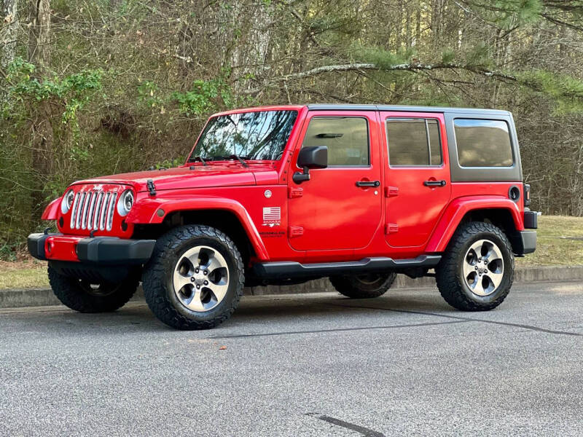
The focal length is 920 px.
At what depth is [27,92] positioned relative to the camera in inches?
522

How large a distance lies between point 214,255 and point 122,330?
105cm

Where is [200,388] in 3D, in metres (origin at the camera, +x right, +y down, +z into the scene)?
(-0.56, 1.05, 5.63)

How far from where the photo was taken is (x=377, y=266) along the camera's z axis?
8.96 meters

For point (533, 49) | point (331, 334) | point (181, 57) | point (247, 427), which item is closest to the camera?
point (247, 427)

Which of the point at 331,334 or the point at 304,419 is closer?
the point at 304,419

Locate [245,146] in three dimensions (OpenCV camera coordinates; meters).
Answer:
(-0.45, -0.70, 8.95)

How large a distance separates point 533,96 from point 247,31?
20.7 ft

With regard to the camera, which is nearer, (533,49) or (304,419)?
(304,419)

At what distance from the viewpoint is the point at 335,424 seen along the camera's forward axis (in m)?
4.80

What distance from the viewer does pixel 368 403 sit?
5.27 meters

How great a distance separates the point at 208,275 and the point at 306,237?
1.06m

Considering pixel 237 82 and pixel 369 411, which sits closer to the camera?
pixel 369 411

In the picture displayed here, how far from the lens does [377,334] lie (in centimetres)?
789

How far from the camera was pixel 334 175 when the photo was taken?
8.66 m

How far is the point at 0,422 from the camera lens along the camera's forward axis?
4781 mm

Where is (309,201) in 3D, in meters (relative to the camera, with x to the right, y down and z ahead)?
(0.17, -0.16, 8.53)

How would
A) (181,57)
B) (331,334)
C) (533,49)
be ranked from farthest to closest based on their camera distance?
(533,49) → (181,57) → (331,334)

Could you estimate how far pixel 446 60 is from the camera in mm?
16359

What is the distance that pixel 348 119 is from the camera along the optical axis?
8914 mm

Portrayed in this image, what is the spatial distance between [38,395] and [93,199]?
3.14 m

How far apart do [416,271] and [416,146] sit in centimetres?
131

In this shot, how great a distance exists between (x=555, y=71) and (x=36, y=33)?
30.3 ft
